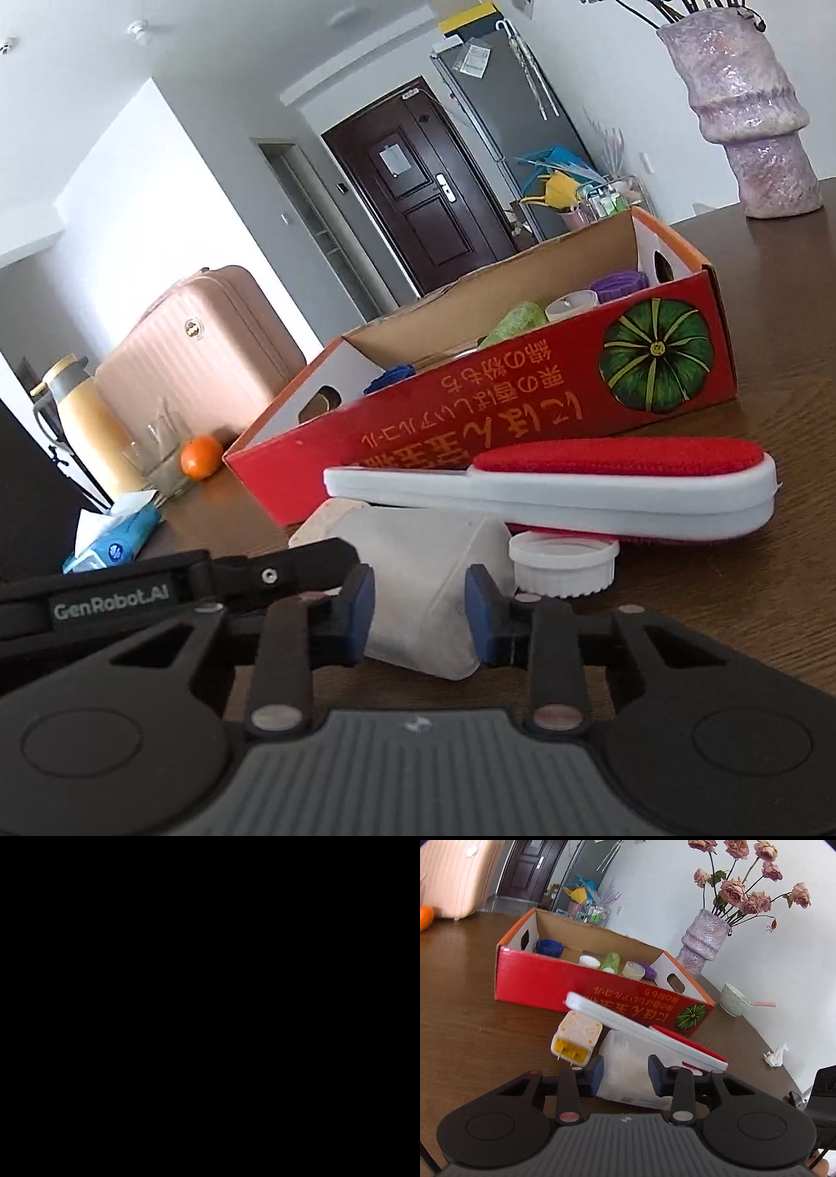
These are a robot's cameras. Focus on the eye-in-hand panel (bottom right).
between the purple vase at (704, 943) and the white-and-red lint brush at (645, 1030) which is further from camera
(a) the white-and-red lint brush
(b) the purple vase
b
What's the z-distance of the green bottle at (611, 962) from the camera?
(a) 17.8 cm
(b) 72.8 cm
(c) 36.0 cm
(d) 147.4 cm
c
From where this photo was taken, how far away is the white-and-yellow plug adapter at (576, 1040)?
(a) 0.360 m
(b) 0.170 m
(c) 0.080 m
b
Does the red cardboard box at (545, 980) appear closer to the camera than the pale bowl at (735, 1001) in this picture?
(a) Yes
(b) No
a
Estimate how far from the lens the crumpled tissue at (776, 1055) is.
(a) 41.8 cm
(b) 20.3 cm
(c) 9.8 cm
a
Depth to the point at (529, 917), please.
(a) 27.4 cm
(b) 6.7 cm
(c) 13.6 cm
a
